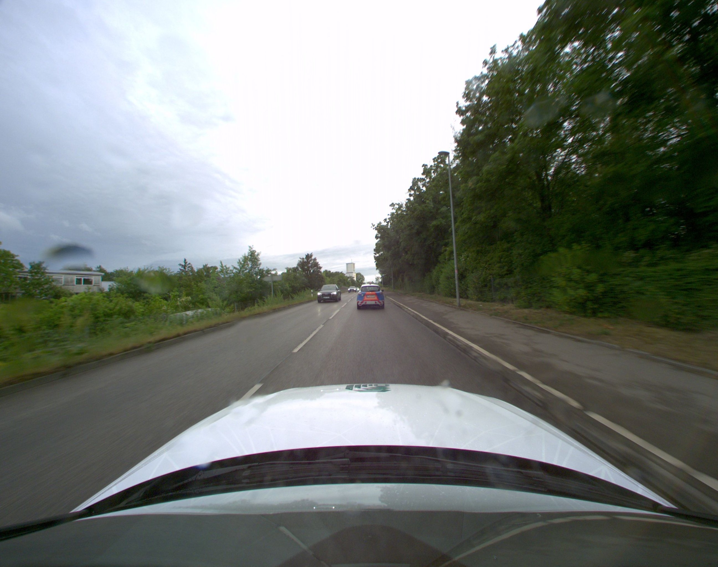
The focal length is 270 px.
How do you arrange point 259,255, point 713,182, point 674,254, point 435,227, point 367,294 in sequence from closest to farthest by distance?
point 713,182 < point 674,254 < point 367,294 < point 435,227 < point 259,255

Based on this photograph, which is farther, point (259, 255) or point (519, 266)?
point (259, 255)

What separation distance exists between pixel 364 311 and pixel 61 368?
1204 cm

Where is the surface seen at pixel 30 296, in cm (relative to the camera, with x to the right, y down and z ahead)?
(-5358, 230, 4310)

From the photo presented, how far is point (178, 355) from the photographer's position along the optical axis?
6.14m

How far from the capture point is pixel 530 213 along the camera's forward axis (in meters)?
10.7

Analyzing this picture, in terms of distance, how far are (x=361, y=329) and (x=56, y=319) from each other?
22310 millimetres

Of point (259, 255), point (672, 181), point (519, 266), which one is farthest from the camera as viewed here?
point (259, 255)

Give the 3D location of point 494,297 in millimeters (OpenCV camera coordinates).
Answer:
(6720, 794, 13807)

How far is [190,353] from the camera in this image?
21.0 feet

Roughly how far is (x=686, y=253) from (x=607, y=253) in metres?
2.16

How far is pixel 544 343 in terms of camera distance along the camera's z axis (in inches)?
221

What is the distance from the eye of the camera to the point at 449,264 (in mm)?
18993

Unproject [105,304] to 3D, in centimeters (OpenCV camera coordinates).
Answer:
(-2022, 173, 2099)

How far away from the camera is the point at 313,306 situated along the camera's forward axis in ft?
64.3

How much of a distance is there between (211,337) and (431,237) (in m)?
19.9

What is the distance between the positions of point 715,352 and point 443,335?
4.60 metres

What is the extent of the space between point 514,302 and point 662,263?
557 centimetres

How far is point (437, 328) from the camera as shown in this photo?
8258 mm

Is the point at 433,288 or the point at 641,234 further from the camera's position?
the point at 433,288

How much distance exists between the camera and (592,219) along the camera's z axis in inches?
390

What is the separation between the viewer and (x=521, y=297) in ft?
36.9
